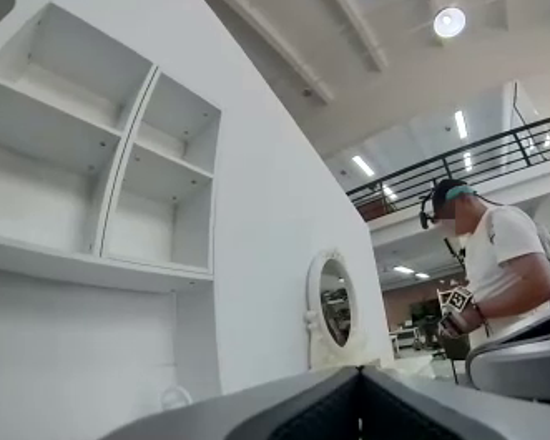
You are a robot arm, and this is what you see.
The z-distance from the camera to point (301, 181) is 1780 millimetres.
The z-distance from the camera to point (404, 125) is 4382 millimetres.
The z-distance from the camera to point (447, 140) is 4225 millimetres.
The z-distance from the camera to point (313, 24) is 3841 millimetres.
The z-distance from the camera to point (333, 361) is 1196 millimetres.
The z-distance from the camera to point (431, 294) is 5864 millimetres.
